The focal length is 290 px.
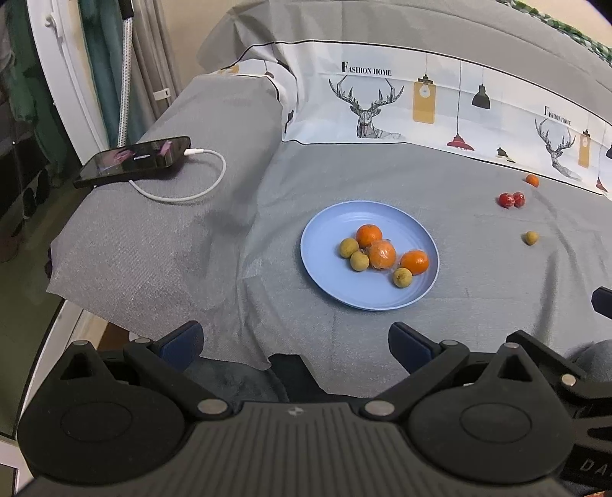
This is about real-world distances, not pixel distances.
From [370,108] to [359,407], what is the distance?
0.735 m

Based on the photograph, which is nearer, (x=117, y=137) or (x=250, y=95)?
(x=250, y=95)

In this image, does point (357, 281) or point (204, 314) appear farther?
point (357, 281)

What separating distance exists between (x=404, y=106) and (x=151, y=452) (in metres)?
0.780

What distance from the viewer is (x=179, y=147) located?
30.3 cm

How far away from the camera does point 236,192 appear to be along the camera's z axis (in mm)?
354

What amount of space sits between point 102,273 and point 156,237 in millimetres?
63

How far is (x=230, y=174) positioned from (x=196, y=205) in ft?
0.252

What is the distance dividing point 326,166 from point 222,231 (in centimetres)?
30.8

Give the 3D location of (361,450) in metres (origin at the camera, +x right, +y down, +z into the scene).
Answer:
(0.012, 0.039, 0.046)

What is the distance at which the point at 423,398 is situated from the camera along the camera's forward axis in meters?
0.063

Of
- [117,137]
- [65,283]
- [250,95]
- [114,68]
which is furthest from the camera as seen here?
[117,137]

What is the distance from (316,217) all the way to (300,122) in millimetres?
366

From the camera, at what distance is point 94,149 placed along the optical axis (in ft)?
2.653

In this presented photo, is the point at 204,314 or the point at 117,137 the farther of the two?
the point at 117,137

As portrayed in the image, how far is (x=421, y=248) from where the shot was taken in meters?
0.397

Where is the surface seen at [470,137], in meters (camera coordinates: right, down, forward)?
(0.458, -0.315, 0.613)

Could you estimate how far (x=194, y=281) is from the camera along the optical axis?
26.3cm

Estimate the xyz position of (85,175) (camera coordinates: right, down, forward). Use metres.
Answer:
(-0.273, -0.102, 0.279)

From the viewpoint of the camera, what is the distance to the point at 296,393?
27.6 centimetres

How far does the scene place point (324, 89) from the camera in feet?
2.072

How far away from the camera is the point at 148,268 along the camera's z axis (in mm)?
230

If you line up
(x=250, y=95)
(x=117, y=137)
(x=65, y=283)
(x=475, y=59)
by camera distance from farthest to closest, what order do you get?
(x=117, y=137), (x=475, y=59), (x=250, y=95), (x=65, y=283)
